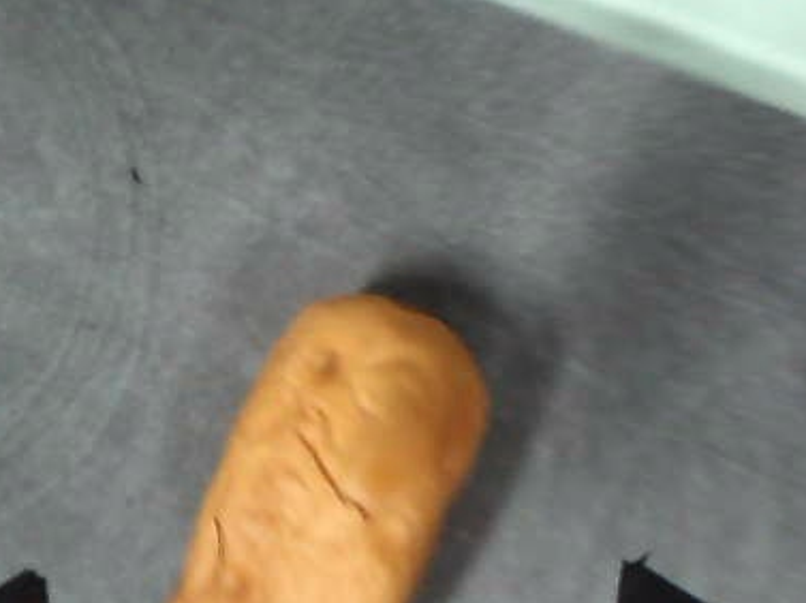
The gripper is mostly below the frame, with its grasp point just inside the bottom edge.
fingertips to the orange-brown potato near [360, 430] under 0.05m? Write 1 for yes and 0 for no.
0
